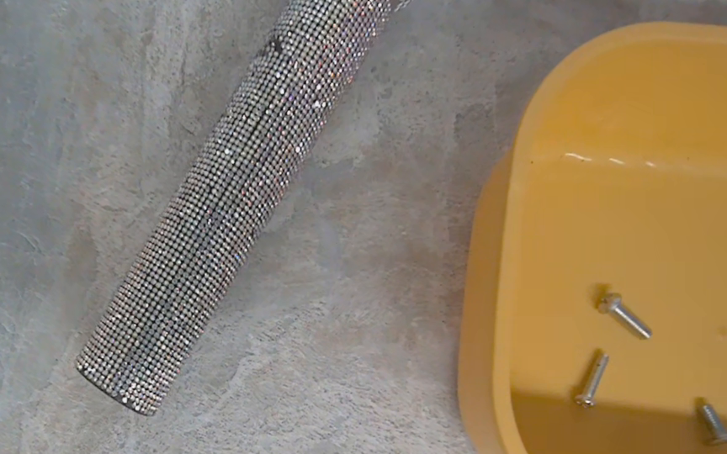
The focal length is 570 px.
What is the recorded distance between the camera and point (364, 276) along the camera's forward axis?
25.7cm

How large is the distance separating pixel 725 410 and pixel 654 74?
0.439ft

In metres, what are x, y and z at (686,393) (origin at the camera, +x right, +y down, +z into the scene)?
(0.131, 0.069, 0.269)

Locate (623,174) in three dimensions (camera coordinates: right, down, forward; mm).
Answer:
(106, -16, 287)

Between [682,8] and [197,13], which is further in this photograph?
[682,8]

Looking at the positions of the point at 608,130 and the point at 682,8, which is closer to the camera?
the point at 608,130

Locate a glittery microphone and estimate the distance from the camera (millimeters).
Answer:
[255,137], 222 millimeters

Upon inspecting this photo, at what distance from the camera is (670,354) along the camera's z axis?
0.271m

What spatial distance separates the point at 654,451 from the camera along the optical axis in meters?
0.260

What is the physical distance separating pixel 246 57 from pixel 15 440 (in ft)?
0.628

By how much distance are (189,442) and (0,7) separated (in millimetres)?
207

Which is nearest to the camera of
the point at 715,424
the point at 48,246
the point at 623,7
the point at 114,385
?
the point at 114,385

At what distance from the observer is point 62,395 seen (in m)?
0.216

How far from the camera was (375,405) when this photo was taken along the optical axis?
24.4 cm

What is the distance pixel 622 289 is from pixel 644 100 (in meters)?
0.070

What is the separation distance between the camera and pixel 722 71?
247 mm

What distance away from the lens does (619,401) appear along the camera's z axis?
10.31 inches

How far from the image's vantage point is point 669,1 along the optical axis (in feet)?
1.038
